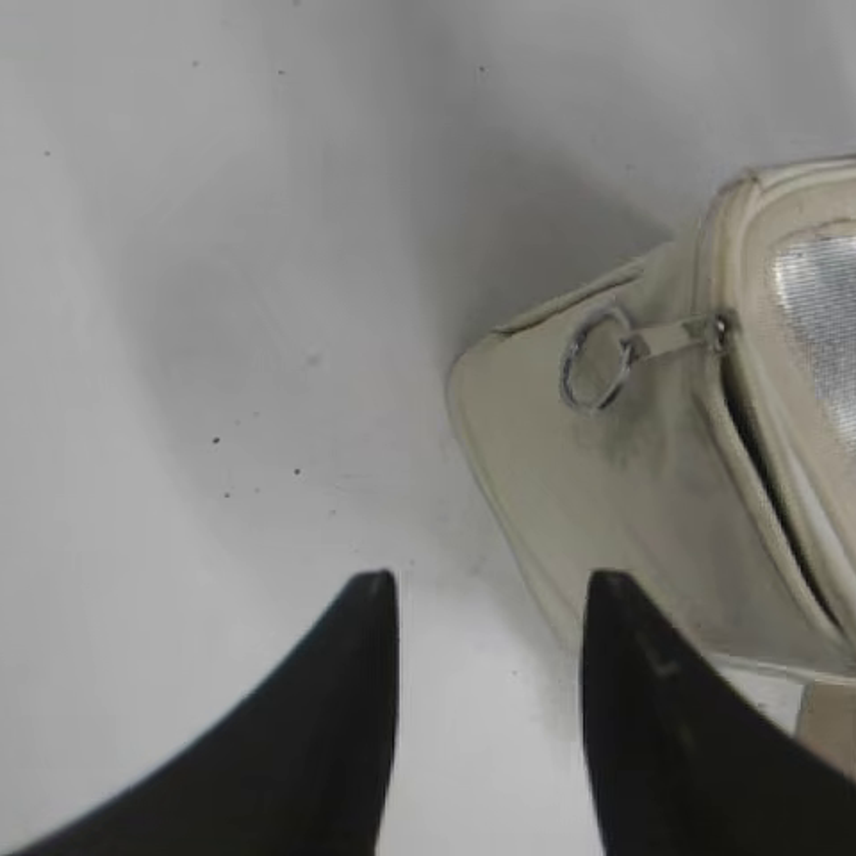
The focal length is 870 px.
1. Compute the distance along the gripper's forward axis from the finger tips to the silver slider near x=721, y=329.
about 0.090 meters
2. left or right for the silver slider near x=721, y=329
right
